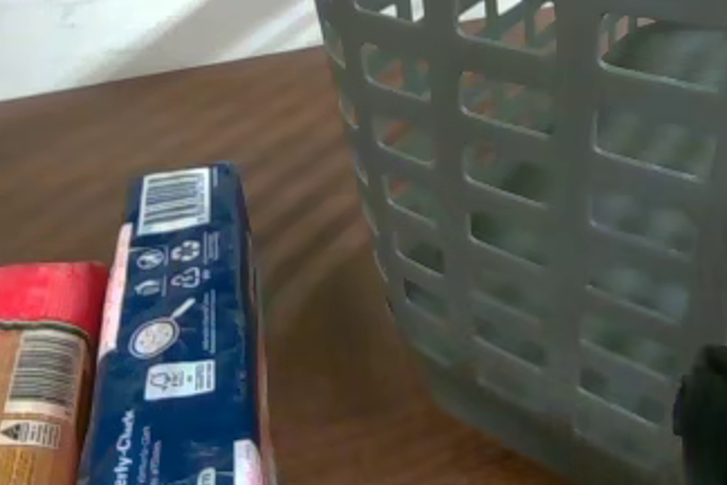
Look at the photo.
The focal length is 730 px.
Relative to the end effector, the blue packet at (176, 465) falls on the left.
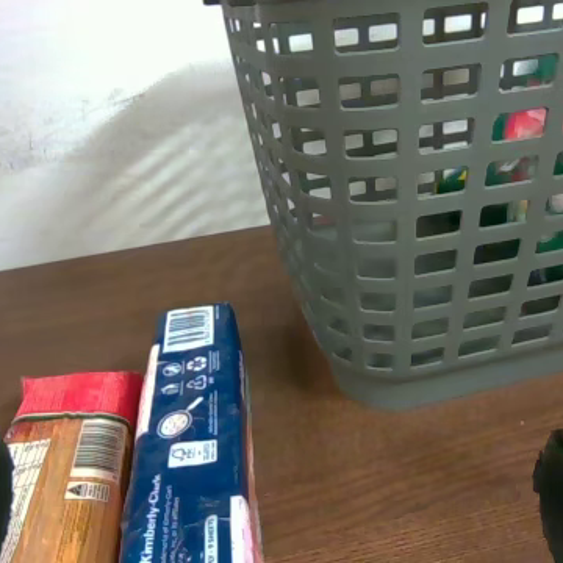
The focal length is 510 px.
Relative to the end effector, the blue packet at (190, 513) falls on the left.
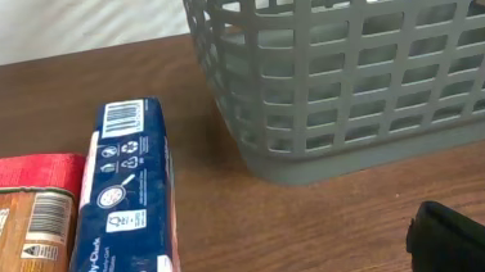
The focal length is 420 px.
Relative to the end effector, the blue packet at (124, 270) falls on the left.
